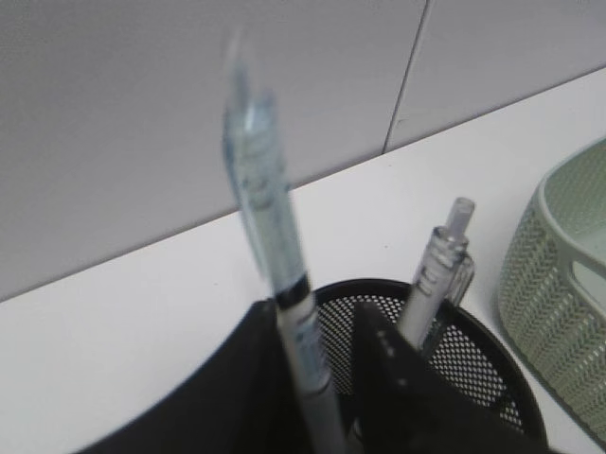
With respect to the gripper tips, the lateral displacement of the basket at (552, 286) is 105 millimeters to the right.
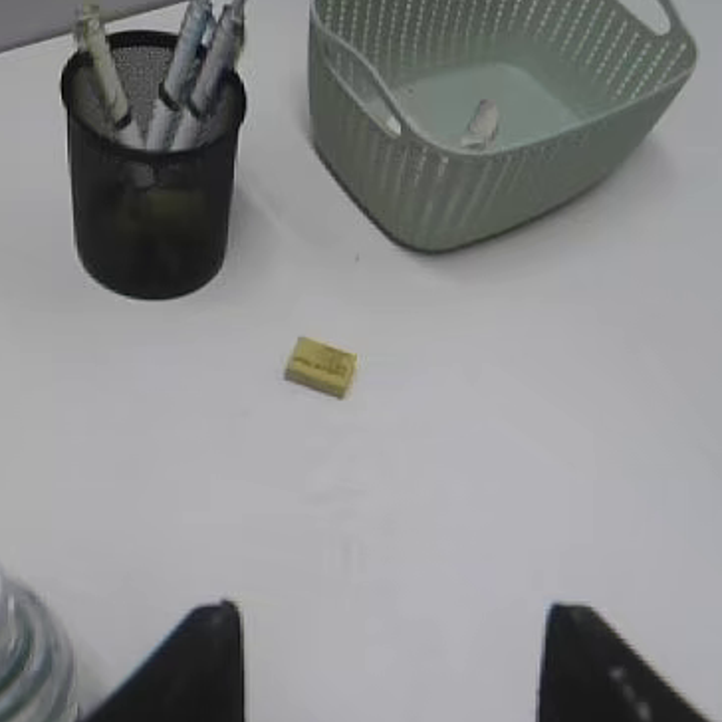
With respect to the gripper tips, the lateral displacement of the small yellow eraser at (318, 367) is 31 millimeters to the left.
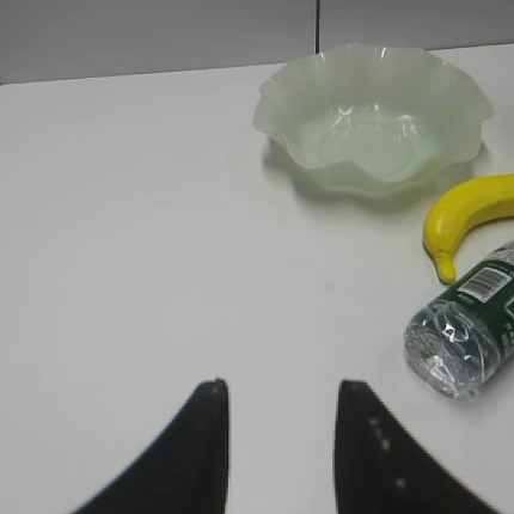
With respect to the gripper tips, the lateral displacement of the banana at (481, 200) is 169 millimeters to the right.
